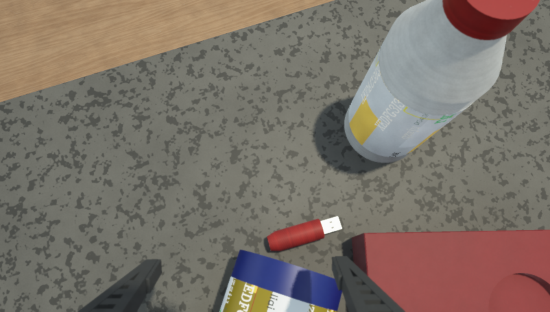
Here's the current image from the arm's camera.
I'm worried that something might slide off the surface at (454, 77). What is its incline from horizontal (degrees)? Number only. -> 65
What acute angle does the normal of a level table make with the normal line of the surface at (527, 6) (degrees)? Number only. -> 0
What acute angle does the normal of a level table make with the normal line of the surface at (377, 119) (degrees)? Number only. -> 90
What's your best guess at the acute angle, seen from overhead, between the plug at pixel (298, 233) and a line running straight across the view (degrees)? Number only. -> 16
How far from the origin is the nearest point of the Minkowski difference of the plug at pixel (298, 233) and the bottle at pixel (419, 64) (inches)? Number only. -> 2
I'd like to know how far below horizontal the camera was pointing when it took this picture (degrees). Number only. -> 74
